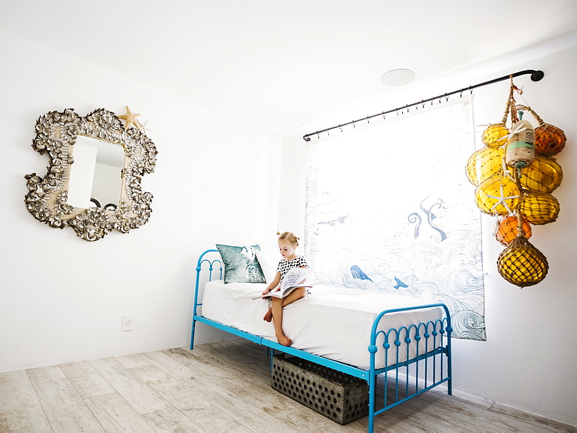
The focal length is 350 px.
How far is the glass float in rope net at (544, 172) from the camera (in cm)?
210.9
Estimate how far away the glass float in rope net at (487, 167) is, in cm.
226.0
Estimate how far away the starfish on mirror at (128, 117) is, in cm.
311.9
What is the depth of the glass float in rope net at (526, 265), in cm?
202.7
